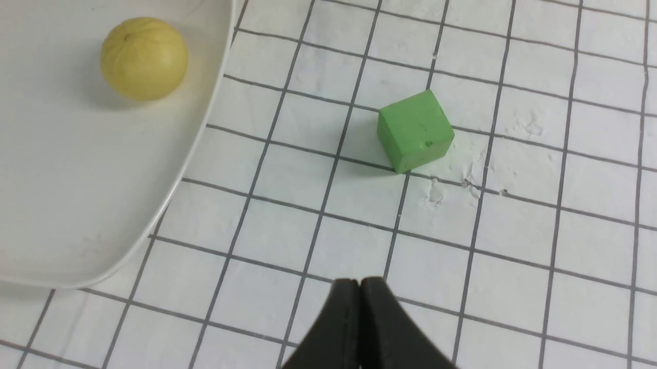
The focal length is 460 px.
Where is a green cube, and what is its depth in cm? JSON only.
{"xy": [414, 131], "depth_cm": 28.0}
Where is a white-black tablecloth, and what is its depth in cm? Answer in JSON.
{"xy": [539, 255], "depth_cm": 29.1}
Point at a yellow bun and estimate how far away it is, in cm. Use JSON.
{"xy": [144, 58], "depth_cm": 28.8}
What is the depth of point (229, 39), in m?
0.32
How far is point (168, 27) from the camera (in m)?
0.30
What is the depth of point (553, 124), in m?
0.32
